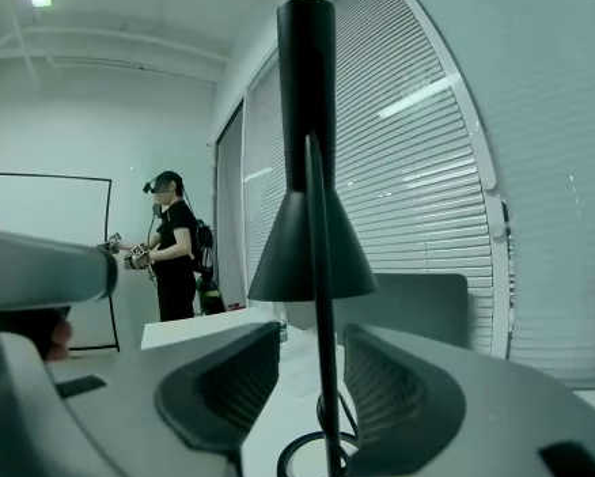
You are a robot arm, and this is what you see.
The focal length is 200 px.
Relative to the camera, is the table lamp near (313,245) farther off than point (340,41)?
no

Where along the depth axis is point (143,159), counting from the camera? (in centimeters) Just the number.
179.5

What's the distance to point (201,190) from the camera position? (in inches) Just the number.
80.6

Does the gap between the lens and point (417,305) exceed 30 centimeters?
yes

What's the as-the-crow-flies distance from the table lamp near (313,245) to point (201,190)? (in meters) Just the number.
2.222

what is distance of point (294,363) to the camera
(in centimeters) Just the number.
52.8

